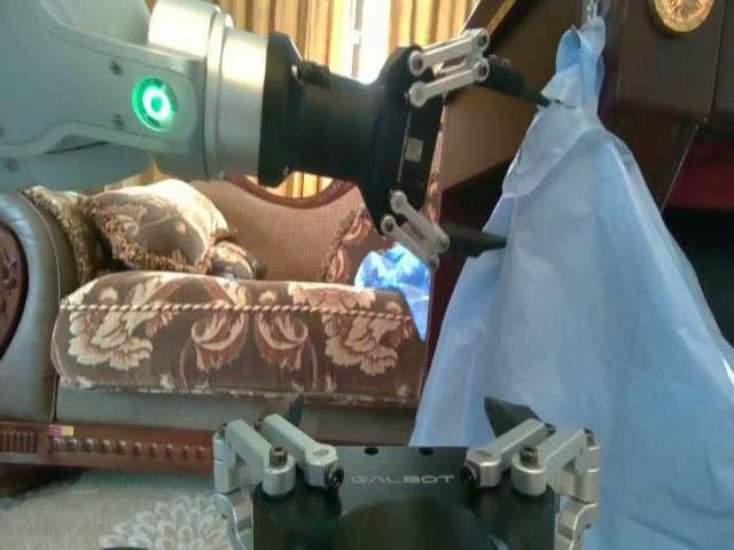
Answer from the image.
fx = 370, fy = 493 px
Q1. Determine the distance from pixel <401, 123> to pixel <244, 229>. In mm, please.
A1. Best guess: 1600mm.

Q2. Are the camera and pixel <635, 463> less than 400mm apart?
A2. yes

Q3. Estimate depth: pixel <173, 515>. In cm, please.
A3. Roughly 94.8cm from the viewpoint.

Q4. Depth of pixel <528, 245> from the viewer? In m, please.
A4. I'd estimate 0.268m.

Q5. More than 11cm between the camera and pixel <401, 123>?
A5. yes

